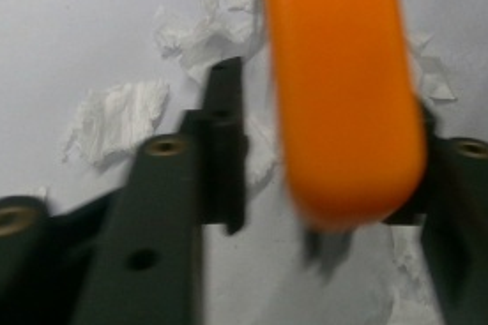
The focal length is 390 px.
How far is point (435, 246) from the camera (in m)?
0.081
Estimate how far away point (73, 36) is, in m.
0.257
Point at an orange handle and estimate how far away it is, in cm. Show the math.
Location: (350, 129)
Edge pixels: (277, 75), (405, 58)
Apparent size = sqrt((405 - 277)^2 + (75 - 58)^2) = 129 px
Actual size: about 2.7 cm
Distance from the camera = focal length * actual size / apparent size = 390 * 2.7 / 129 = 8.2 cm
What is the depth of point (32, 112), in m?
0.216
